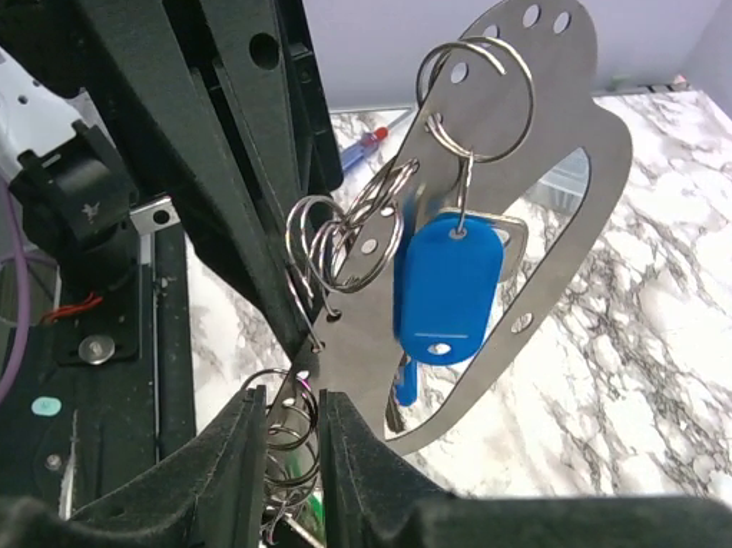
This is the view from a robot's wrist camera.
Operator: How far should the end effector advance along its axis to be level with the blue tag at (x=449, y=278)?
Robot: Around 2.6 centimeters forward.
Operator: left or right for the blue tag at (x=449, y=278)
Robot: Hmm, right.
